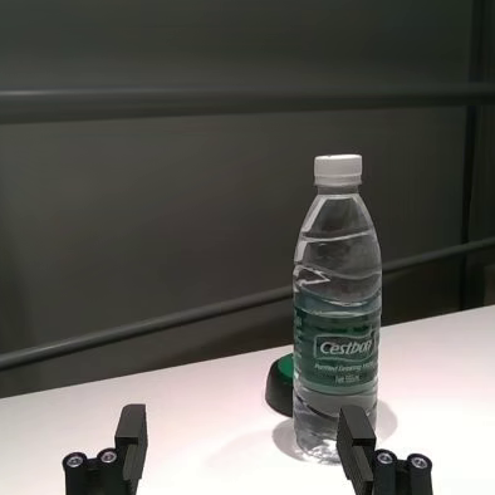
<question>Jaw opening for the obstacle, in inches?</question>
<answer>2.4 inches</answer>
<question>Measure the obstacle for me, longest side. I need it in inches.</question>
<answer>8.9 inches</answer>
